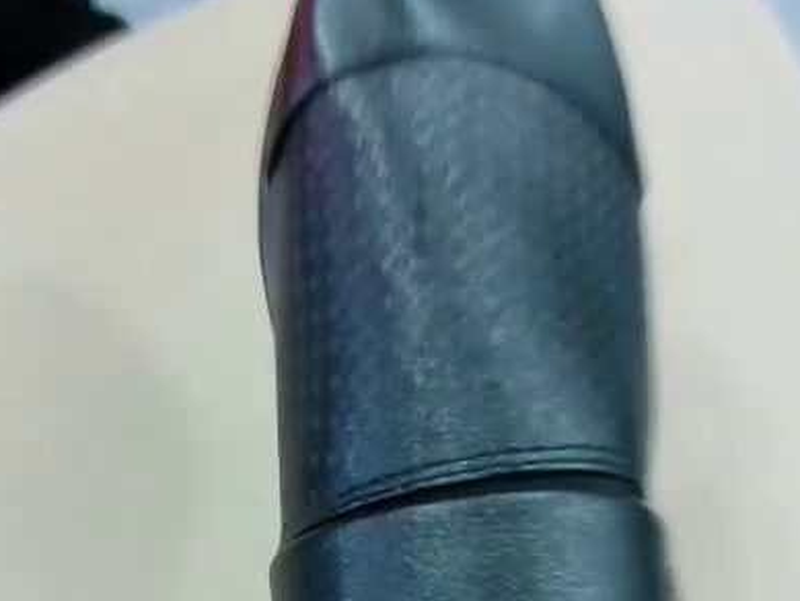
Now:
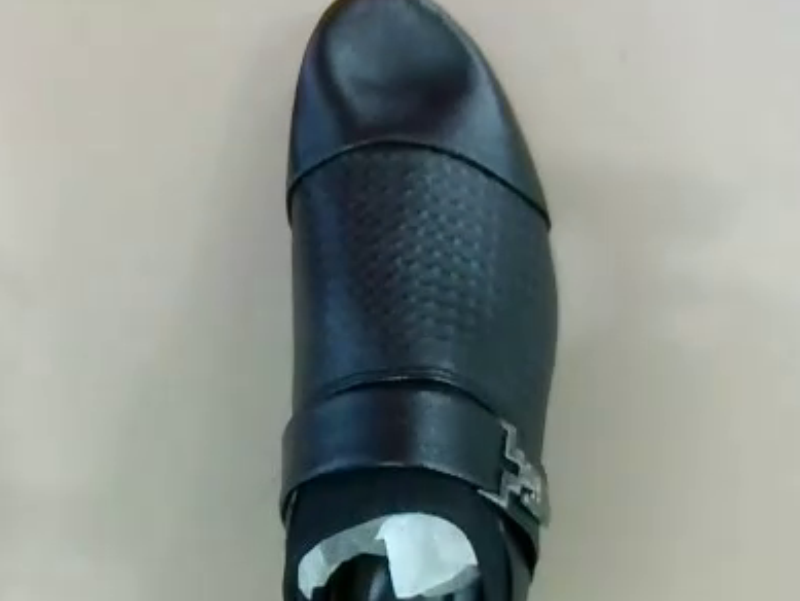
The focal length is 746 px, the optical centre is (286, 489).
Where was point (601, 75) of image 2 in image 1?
[228, 520]
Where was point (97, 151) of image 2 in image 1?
out of view
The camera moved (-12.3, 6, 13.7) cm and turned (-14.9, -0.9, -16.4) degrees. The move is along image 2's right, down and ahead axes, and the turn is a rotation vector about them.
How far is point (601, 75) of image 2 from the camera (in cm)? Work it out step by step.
Match in image 1: (228, 520)
Lens distortion: too large to triangulate
Estimated depth ~ 21.7 cm
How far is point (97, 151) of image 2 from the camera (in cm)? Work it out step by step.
Match in image 1: out of view, so can't triangulate
Estimated depth ~ 27.0 cm
